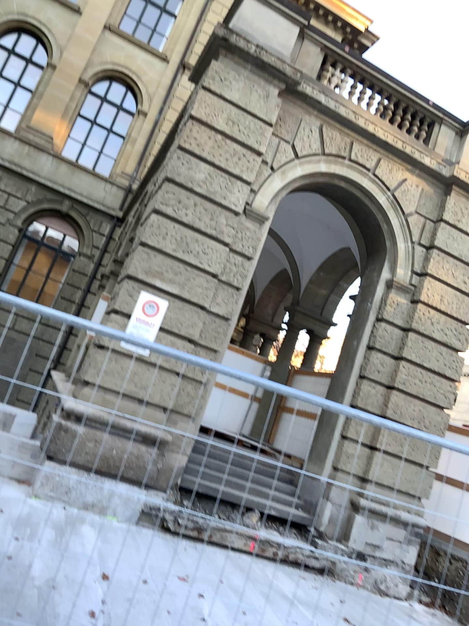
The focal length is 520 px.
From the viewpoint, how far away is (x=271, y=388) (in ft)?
7.41

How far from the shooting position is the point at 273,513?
2230mm

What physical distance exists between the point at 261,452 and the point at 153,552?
0.60 metres

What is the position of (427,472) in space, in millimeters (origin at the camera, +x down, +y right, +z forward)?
(749, 876, 2365)

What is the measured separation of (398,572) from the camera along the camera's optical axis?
7.39ft

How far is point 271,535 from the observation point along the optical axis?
2201 mm

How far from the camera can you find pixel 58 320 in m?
2.22

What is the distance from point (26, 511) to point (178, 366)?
82 cm

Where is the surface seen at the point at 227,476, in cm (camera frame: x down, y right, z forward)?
(73, -3, 222)

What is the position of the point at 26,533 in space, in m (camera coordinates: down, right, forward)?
(0.90, -0.82, 2.08)

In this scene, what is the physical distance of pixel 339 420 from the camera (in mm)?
2330

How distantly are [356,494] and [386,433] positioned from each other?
0.98 feet

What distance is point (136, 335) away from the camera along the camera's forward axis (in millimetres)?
2268

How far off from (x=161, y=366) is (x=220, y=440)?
406 mm

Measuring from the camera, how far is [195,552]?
7.19 ft

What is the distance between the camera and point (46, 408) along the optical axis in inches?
85.4
